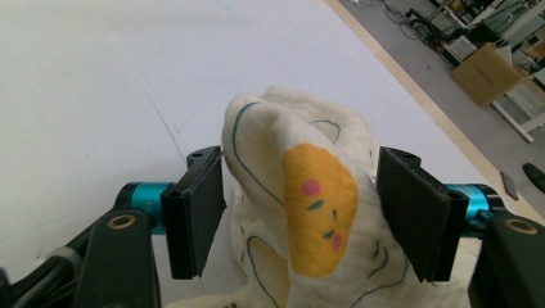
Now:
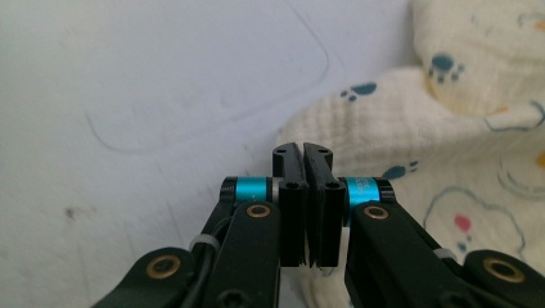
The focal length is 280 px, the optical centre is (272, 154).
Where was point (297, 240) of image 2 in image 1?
on the gripper
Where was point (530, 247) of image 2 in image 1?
out of view
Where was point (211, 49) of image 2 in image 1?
[39, 165]
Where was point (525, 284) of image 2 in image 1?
on the gripper
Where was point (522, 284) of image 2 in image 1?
on the gripper
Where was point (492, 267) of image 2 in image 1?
on the gripper
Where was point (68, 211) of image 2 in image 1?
out of view
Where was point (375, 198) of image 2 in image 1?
on the gripper
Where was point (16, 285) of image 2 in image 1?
out of view
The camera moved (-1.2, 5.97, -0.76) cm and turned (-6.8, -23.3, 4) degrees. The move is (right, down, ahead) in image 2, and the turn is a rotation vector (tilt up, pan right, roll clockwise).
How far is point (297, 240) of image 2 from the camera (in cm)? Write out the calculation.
In image 1: it moves with the camera, so can't triangulate
Estimated depth ≈ 8.0 cm
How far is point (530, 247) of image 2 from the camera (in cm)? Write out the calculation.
In image 1: out of view, so can't triangulate
Estimated depth ≈ 12.3 cm
